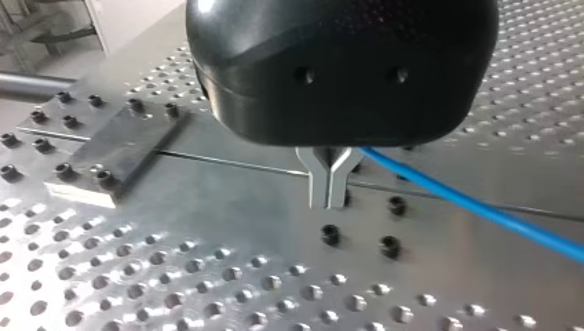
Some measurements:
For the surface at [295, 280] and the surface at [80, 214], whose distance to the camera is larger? The surface at [80, 214].
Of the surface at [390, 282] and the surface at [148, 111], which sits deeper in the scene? The surface at [148, 111].
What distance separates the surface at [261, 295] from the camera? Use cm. Around 19.4 centimetres.
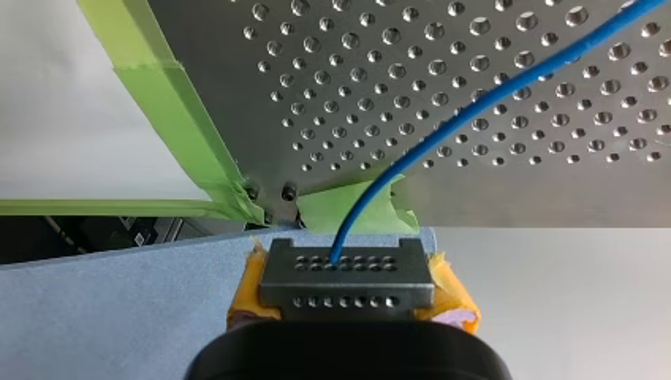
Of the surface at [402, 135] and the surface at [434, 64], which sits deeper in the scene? The surface at [402, 135].
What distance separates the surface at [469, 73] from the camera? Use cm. Around 23.8 centimetres.
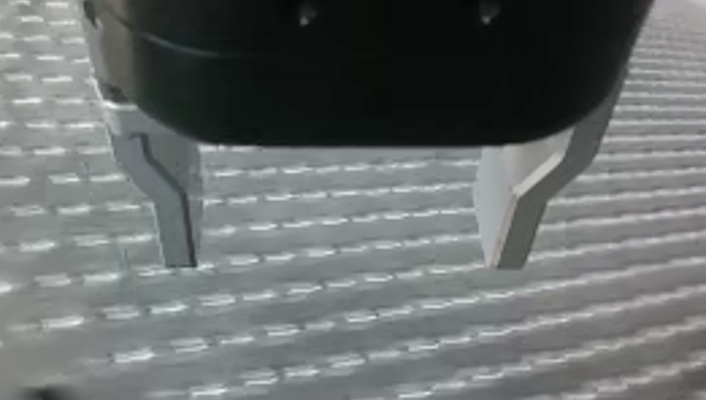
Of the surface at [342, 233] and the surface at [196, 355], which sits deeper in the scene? The surface at [342, 233].
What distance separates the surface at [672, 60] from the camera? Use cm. Around 57.8 centimetres.
